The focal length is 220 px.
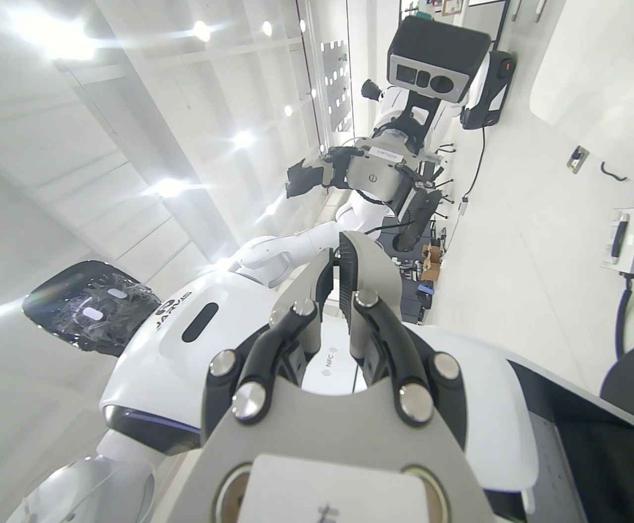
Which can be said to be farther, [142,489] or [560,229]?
[560,229]

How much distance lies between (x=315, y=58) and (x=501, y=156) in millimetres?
6339

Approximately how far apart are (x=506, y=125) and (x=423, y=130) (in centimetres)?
266.3

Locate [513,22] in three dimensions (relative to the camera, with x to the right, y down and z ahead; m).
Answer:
(1.758, -2.210, 2.180)

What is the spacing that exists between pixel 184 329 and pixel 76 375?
16.730ft

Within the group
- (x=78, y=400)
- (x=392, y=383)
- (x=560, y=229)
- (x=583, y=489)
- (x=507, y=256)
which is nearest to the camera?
(x=392, y=383)

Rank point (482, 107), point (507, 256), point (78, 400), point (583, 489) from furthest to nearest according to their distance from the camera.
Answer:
1. point (78, 400)
2. point (482, 107)
3. point (507, 256)
4. point (583, 489)

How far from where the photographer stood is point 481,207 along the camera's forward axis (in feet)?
8.36

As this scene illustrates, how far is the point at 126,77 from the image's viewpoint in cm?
342.7

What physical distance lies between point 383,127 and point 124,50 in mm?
5159

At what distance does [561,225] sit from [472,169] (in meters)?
2.05

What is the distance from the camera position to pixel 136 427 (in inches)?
12.20

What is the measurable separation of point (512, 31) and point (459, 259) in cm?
253.4

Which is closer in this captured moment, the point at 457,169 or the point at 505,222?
the point at 505,222

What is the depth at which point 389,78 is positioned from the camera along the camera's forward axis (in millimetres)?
189

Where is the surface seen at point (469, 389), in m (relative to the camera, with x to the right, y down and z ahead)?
(0.161, 0.174, 0.266)

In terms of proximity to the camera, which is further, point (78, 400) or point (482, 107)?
point (78, 400)

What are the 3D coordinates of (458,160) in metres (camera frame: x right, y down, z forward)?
(2.090, -1.438, 3.762)

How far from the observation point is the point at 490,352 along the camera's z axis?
0.30 metres

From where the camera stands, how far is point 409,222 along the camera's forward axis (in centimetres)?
20.4

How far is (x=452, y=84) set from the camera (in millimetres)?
165

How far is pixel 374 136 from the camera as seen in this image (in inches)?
10.50

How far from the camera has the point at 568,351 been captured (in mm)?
1105
